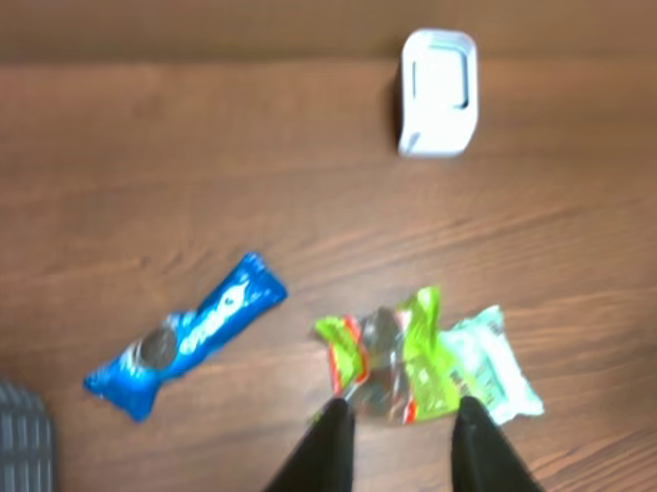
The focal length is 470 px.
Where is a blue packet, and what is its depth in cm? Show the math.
Location: (192, 333)
Edges: (168, 316), (202, 360)
Apparent size = sqrt((202 - 168)^2 + (360 - 316)^2) = 56 px
Real size ≈ 5.5 cm
Depth = focal length * real size / apparent size = 470 * 5.5 / 56 = 46.2 cm
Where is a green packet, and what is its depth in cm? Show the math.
Location: (405, 369)
Edges: (335, 393), (507, 344)
Apparent size = sqrt((507 - 335)^2 + (393 - 344)^2) = 179 px
Real size ≈ 18.5 cm
Depth = focal length * real size / apparent size = 470 * 18.5 / 179 = 48.6 cm
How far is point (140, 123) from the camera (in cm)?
53.7
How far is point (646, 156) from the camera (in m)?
0.678
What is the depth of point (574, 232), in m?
0.607
